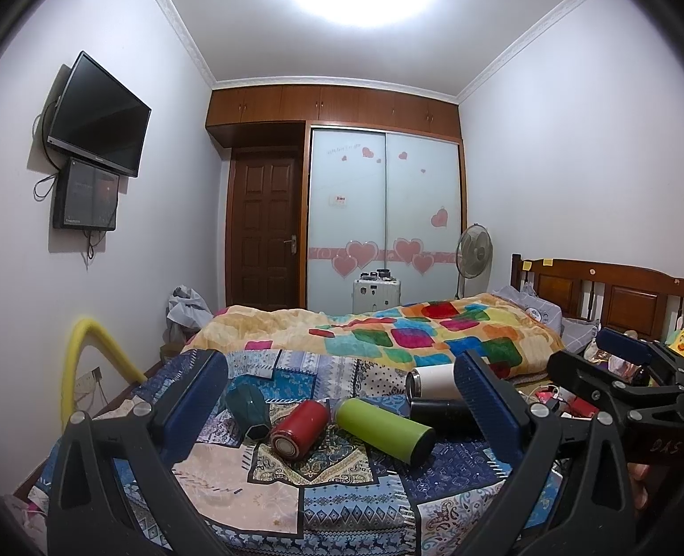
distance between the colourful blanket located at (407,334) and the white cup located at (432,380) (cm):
55.9
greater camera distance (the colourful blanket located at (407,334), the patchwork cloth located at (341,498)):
colourful blanket
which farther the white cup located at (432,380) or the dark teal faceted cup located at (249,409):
white cup
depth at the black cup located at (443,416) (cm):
38.5
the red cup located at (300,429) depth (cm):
35.2
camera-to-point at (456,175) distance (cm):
236.3
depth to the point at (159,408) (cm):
6.6
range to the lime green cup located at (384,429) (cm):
35.5
